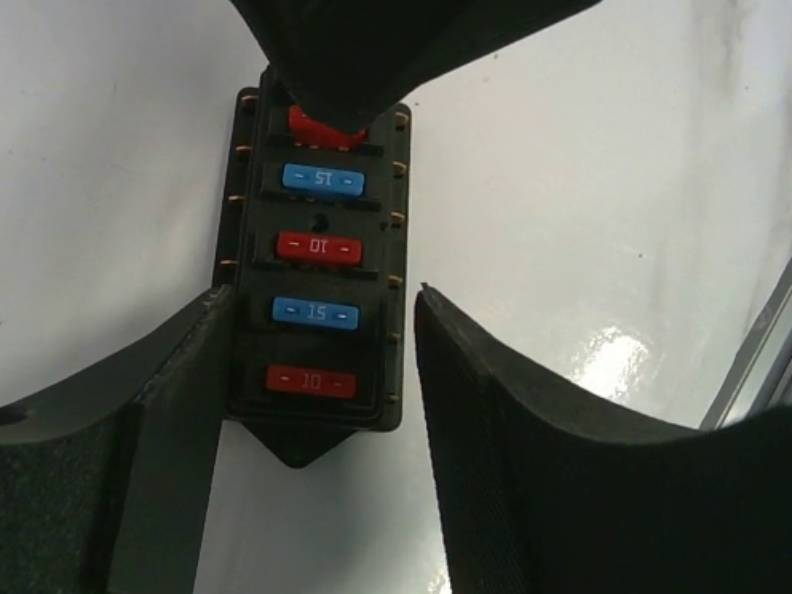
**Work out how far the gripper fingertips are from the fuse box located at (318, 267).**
0.010 m

